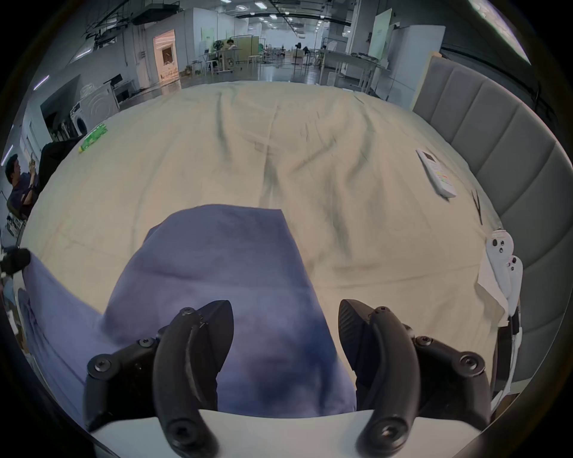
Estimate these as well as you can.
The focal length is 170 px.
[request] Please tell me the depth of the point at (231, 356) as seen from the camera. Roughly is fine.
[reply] Depth: 11 centimeters.
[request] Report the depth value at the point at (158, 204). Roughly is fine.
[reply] 16 centimeters from the camera.
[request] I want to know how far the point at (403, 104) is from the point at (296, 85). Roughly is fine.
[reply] It comes to 242 centimeters.
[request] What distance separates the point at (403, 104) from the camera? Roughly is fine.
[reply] Roughly 163 centimeters.
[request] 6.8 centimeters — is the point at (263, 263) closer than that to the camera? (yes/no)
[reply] No
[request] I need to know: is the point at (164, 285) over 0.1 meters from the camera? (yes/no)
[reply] Yes
